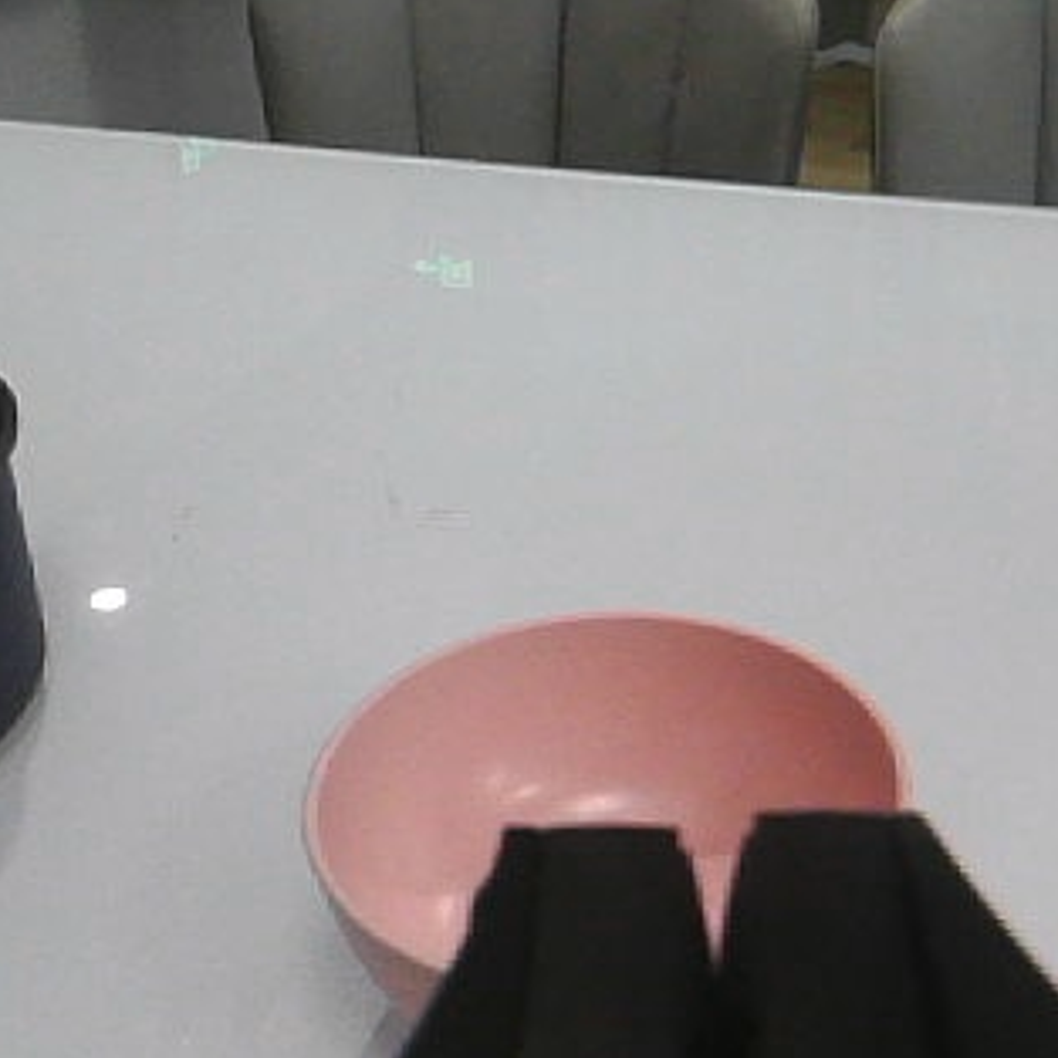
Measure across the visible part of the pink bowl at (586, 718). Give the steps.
Actual span ≈ 13.8 cm
Opposite edges: (311, 860), (873, 710)
Apparent span = √((873 - 311)² + (860 - 710)²) = 582 px
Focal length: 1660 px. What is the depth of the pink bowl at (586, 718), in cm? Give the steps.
Depth = focal length × actual span / apparent span = 1660 × 13.8 / 582 = 39.4 cm
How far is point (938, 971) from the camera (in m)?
0.094
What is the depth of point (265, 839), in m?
0.445
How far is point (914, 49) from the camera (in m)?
1.200
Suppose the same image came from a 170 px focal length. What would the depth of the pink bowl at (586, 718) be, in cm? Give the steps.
Depth = focal length × actual span / apparent span = 170 × 13.8 / 582 = 4.0 cm
